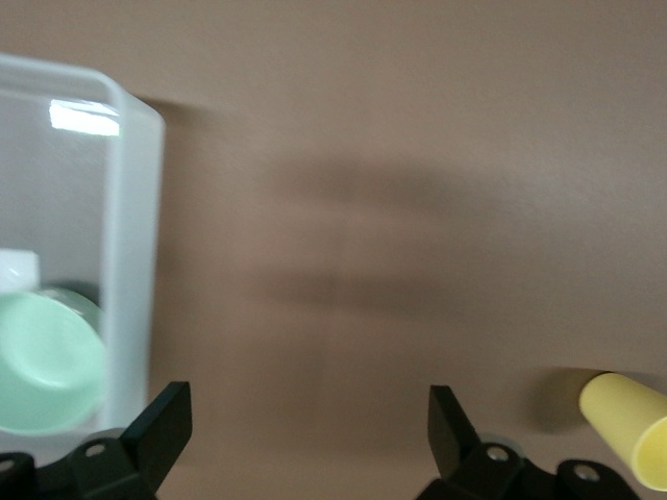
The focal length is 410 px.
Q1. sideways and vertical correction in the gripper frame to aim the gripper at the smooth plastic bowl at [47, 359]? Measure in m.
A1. 0.242 m left and 0.046 m down

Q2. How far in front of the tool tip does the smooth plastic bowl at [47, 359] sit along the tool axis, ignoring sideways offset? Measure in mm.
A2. 180 mm

